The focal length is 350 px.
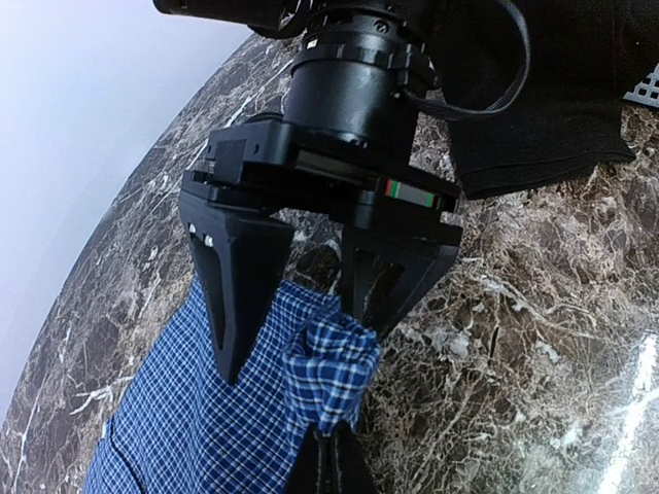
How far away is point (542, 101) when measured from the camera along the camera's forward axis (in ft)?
0.672

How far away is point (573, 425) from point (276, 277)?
6.38 inches

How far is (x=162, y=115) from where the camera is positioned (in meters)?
0.489

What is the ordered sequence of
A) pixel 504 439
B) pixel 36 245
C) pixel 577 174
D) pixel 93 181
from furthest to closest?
pixel 93 181 > pixel 36 245 > pixel 577 174 > pixel 504 439

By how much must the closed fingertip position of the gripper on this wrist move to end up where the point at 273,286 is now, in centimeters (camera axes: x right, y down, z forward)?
(-1.7, -4.2, 1.8)

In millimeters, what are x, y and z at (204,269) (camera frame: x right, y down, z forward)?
(-47, 8, 137)

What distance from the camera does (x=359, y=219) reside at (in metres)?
0.121

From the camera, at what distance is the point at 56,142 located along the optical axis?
1.207 feet

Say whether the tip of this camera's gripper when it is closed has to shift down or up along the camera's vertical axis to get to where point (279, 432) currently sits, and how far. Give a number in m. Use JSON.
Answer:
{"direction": "down", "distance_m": 0.045}

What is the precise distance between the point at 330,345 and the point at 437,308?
107 millimetres

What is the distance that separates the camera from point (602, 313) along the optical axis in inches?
5.81

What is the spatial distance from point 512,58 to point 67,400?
49.8cm

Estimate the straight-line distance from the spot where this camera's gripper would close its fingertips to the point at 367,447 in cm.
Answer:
9.6

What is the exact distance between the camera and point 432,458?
152 millimetres

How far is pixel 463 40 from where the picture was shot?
7.79 inches

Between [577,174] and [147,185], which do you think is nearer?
[577,174]

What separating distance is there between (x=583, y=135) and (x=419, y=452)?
0.227 metres

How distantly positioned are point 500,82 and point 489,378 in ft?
0.649

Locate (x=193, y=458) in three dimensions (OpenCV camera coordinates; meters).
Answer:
(-0.074, 0.122, 0.171)

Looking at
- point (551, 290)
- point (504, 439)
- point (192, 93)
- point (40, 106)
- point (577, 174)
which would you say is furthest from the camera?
point (192, 93)

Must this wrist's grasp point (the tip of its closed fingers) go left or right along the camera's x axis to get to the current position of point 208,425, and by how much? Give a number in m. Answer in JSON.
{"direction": "left", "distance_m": 0.066}

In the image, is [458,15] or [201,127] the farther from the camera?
[201,127]

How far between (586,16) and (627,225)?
0.421 ft

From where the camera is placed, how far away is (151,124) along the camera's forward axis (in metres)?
0.480

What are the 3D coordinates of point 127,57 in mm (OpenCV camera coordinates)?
(-284, -281, 413)

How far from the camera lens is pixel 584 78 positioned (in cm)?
17.3

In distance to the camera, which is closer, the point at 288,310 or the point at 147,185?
the point at 288,310
